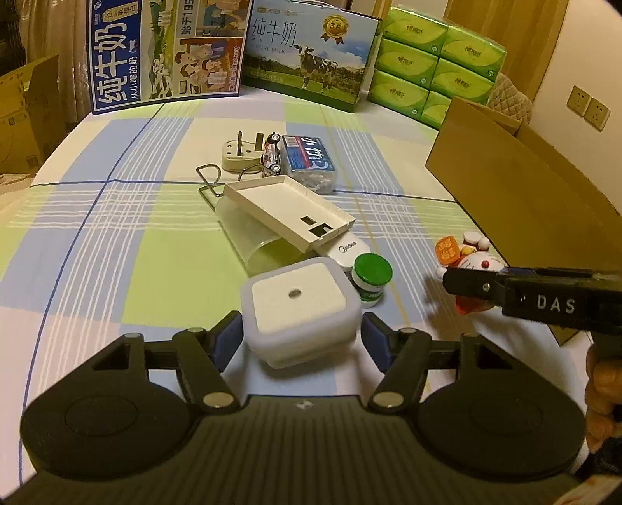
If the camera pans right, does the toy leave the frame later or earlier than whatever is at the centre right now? later
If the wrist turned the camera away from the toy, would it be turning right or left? left
